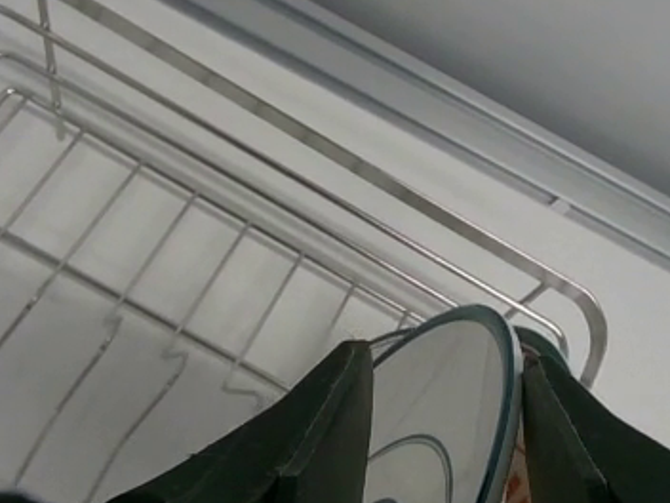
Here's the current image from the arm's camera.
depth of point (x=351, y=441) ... 125 millimeters
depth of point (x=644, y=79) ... 404 millimeters
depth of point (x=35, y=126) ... 405 millimeters
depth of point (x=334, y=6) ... 465 millimeters
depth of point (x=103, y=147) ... 406 millimeters
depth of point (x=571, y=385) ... 119 millimeters
